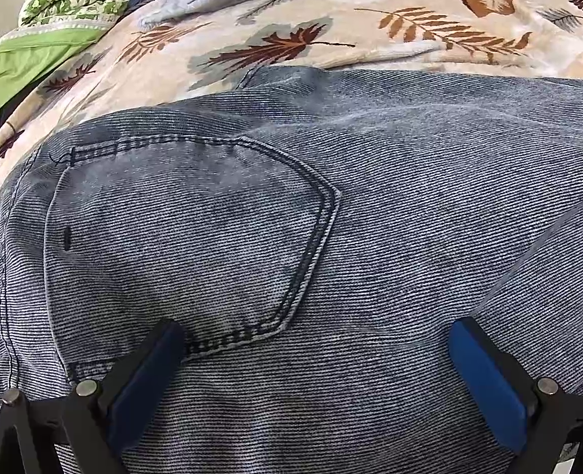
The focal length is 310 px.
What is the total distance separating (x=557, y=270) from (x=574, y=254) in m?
0.014

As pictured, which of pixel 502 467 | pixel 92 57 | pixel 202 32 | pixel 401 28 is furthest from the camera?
pixel 92 57

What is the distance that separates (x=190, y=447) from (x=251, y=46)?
0.305 metres

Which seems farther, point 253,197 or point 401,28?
point 401,28

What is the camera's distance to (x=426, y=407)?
8.4cm

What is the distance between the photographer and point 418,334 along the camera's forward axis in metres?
0.097

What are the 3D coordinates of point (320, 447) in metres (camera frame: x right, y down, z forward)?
(0.008, 0.068, 0.083)

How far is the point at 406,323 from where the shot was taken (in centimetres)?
10.0

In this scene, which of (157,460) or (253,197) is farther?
(253,197)

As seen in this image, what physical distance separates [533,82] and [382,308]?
170mm

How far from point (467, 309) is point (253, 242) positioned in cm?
8.4

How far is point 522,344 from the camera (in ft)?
0.281

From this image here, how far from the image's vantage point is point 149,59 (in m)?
0.300

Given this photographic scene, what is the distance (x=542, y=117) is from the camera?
0.119 metres

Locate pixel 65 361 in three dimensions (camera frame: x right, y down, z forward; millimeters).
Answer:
(-88, 48, 89)

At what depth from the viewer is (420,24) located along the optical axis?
0.774ft

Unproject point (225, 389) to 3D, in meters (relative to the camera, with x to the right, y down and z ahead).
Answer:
(-0.024, 0.053, 0.098)

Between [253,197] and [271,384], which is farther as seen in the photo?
[253,197]

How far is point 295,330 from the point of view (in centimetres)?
10.6

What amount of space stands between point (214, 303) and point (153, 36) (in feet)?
1.397

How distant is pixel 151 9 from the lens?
15.79 inches

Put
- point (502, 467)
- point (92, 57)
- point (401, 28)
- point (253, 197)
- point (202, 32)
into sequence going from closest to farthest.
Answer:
point (502, 467) < point (253, 197) < point (401, 28) < point (202, 32) < point (92, 57)

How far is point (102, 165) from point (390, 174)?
0.132m
